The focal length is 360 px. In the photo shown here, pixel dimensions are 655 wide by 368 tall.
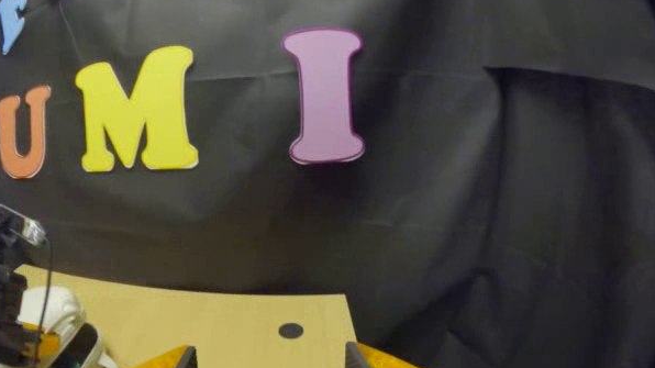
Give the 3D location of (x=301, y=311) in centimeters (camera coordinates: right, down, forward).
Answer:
(-5.3, 34.0, 75.8)

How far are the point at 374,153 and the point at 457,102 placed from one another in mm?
254

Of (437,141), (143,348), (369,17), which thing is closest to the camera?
(143,348)

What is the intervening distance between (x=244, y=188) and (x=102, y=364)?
0.519 metres

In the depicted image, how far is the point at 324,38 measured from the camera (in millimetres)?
680

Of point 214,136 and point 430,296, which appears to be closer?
point 214,136

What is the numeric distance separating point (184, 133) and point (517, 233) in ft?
2.814

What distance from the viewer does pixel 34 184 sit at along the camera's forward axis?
0.782 meters

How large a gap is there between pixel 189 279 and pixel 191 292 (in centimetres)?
4.1

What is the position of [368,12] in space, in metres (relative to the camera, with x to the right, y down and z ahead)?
(0.106, -0.430, 0.678)

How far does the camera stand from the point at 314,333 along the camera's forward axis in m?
0.679

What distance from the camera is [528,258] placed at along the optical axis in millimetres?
750

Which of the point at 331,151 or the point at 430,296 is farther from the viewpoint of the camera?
the point at 430,296

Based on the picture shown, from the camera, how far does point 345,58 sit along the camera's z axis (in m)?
0.690

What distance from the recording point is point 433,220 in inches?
31.91

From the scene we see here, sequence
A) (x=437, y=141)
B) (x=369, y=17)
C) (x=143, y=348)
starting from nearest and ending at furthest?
(x=143, y=348)
(x=369, y=17)
(x=437, y=141)

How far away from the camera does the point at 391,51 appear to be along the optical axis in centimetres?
70.8

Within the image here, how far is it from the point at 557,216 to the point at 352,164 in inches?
20.24

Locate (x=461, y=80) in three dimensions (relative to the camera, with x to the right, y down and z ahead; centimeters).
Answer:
(32.9, -27.9, 75.4)

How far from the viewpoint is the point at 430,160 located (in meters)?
0.787

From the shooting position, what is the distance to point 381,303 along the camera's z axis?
2.819ft

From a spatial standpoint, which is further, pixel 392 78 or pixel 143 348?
pixel 392 78

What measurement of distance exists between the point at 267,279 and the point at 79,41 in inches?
35.32
